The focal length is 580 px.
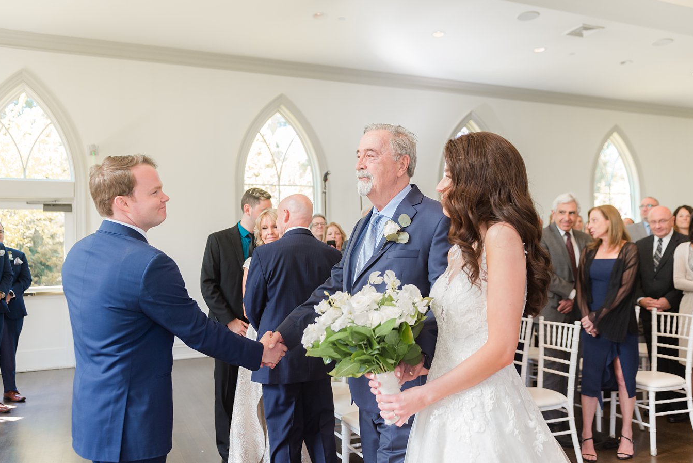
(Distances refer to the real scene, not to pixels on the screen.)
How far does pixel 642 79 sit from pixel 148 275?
10.4 meters

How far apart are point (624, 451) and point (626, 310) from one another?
38.8 inches

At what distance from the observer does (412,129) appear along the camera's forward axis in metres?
9.75

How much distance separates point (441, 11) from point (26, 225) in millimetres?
5961

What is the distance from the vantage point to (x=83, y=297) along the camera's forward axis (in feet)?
6.78

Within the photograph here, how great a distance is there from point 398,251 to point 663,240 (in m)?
4.06

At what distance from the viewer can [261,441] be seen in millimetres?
3565

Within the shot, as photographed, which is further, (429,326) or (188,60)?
(188,60)

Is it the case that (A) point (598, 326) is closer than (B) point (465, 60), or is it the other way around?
(A) point (598, 326)

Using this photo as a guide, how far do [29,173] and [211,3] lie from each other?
11.2ft

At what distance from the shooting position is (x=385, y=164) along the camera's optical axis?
244 cm

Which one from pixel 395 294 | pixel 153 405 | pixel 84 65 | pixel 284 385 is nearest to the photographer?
pixel 395 294

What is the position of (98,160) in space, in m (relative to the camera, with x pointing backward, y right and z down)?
(-7.71, -3.28, -0.94)

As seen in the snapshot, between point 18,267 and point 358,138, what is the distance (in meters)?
5.27

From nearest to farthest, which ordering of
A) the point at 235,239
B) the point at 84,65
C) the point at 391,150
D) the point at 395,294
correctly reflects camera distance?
the point at 395,294 < the point at 391,150 < the point at 235,239 < the point at 84,65

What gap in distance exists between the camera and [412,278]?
2.20 m

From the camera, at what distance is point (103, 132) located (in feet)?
25.7

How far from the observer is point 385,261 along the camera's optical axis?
224 centimetres

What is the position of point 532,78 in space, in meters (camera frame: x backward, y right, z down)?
(-9.89, 3.17, -2.61)

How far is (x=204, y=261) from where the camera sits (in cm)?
409

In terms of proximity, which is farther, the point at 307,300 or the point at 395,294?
the point at 307,300

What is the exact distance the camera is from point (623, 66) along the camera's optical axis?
9.32 m

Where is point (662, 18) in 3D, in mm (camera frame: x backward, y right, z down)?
(-6303, 3436, -2315)
